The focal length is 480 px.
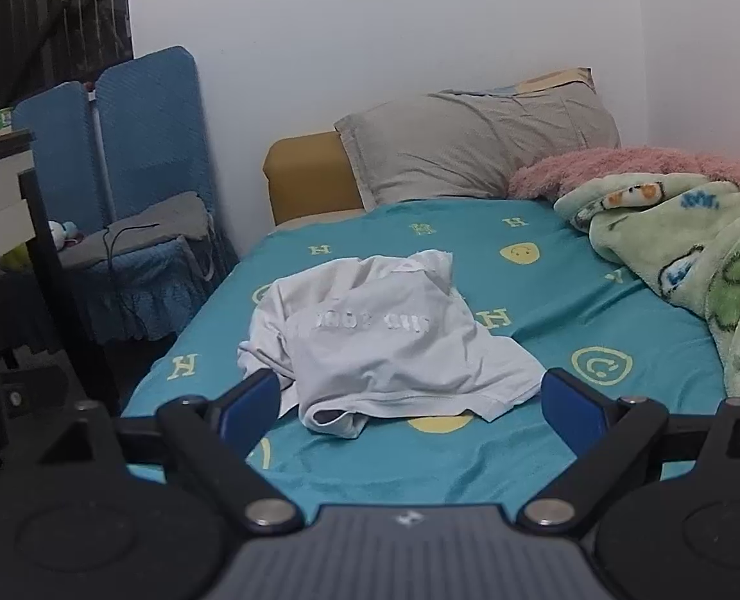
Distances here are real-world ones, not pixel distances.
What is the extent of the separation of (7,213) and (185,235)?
47.4 cm

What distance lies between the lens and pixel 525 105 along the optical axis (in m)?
1.033

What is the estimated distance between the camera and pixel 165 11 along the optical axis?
42.64 inches

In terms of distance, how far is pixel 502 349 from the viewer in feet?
1.475

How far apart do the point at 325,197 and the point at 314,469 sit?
89.0cm

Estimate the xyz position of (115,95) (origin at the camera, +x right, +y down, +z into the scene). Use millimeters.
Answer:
(-755, -575, 1159)

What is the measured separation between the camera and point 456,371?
0.414m

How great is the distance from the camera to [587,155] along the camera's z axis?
2.707 ft

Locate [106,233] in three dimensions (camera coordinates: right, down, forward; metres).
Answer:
(-0.692, -0.162, 1.106)

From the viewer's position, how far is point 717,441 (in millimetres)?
66

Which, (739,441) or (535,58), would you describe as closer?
(739,441)

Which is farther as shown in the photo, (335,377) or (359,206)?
(359,206)

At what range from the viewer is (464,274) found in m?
0.679

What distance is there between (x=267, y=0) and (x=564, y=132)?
842 mm

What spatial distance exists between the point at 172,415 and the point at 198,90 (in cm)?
132.4

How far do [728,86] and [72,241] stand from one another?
1.690 metres

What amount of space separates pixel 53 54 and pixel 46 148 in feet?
1.155

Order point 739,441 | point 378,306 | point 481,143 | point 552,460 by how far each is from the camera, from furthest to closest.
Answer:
point 481,143 > point 378,306 > point 552,460 > point 739,441

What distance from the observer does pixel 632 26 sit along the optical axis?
99.3 cm

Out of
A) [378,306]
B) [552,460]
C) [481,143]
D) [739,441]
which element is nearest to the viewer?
[739,441]

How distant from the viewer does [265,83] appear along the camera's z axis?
1.171 meters

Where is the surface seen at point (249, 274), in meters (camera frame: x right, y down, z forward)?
(-0.204, -0.042, 0.790)

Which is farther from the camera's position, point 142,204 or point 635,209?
point 142,204
